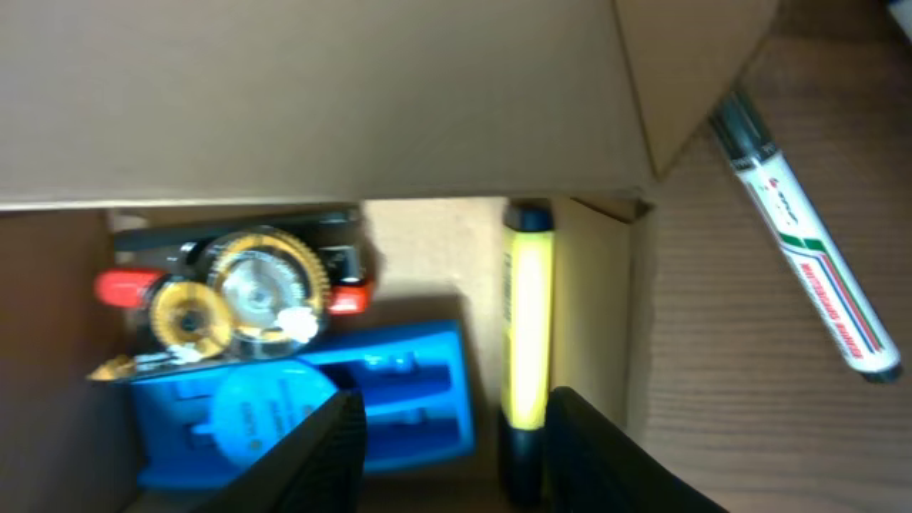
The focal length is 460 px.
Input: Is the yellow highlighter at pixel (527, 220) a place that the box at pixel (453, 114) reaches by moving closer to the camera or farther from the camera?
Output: Farther.
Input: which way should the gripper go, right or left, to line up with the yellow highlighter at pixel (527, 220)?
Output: Right.
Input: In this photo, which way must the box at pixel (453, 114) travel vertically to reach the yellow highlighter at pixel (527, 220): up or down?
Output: Down.
